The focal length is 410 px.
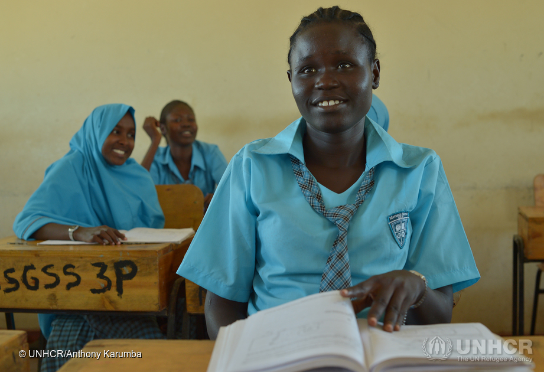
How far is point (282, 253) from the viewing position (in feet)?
2.87

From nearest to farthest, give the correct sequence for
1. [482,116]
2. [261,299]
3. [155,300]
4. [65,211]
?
[261,299], [155,300], [65,211], [482,116]

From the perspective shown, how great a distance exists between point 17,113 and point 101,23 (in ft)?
2.99

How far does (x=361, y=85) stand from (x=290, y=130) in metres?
0.21

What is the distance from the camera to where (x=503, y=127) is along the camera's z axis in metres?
2.71

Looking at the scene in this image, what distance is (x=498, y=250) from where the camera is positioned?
277 centimetres

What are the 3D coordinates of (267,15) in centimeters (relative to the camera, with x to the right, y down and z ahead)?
(-3, -120, 290)

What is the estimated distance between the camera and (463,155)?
276 cm

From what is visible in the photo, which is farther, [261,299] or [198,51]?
[198,51]

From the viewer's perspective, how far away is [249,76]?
2.95 m

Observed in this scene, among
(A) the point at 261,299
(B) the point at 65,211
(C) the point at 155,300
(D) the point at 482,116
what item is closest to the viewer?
(A) the point at 261,299

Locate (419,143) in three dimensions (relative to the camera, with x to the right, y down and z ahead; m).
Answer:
(1.00, -0.29, 2.81)

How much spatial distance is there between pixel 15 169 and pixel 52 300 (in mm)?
1985

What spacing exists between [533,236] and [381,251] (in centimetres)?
146

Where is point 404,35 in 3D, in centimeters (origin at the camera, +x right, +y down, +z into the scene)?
(89, -101, 278)

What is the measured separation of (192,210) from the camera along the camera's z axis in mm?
2215

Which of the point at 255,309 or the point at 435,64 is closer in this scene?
the point at 255,309

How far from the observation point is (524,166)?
8.88 ft

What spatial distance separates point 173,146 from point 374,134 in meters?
2.31

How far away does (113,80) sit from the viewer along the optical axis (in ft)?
9.97

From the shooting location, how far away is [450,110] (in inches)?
108

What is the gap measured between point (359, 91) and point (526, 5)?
2429 mm
